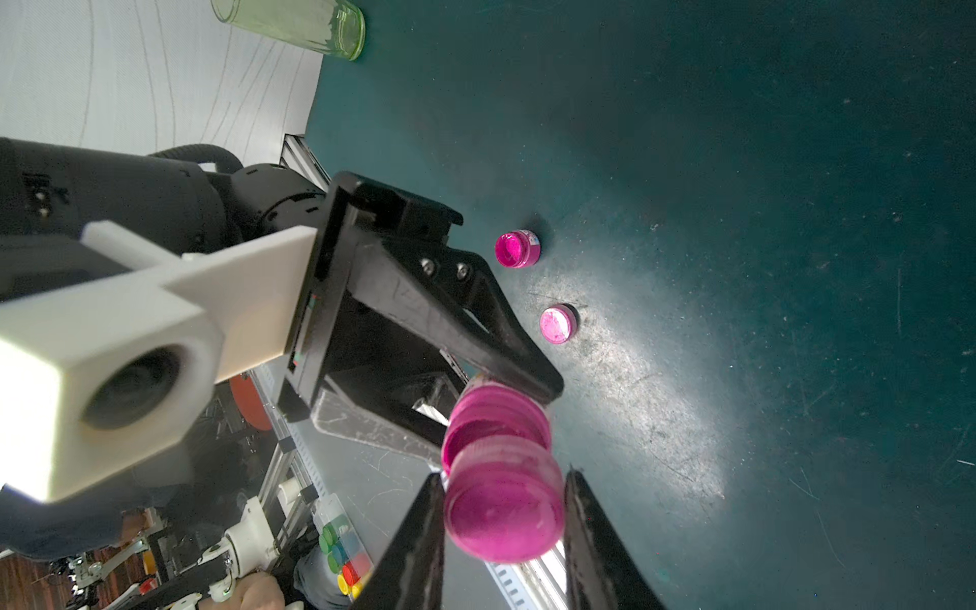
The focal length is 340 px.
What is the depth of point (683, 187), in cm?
25.3
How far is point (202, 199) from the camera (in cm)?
14.9
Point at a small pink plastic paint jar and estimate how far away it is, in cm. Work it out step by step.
Location: (503, 502)
Edges: (445, 499), (562, 499)
Size in pixels = 562 - 445 = 117 px
Real size ≈ 2.9 cm
Depth = focal length × real size / size in pixels = 340 × 2.9 / 117 = 8.4 cm
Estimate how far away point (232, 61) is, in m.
0.463
